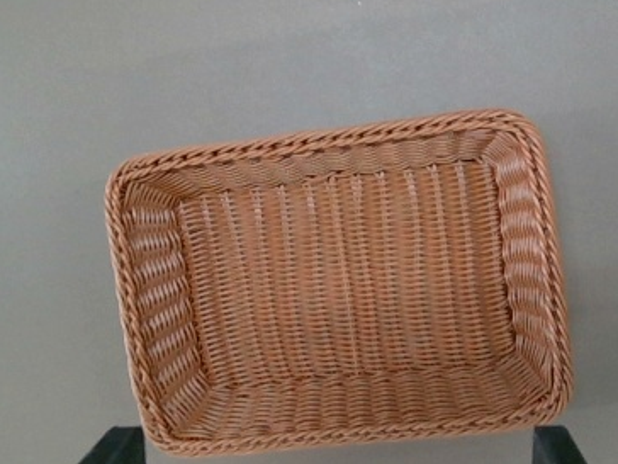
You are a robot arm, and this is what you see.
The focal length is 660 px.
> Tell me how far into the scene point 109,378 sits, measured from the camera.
About 0.615 metres.
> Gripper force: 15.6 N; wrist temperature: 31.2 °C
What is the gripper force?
The gripper force is 15.6 N.
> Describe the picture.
An empty brown woven basket sits on a plain grey surface, seen from above, with two dark gripper tips at the bottom edge.
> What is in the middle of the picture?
It is an empty, rectangular woven basket.
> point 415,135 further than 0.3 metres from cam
Yes.
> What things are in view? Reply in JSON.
["woven basket", "grey surface", "gripper fingers"]
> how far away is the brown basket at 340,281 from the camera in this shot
About 0.557 metres.
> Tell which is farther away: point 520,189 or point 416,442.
Point 416,442.
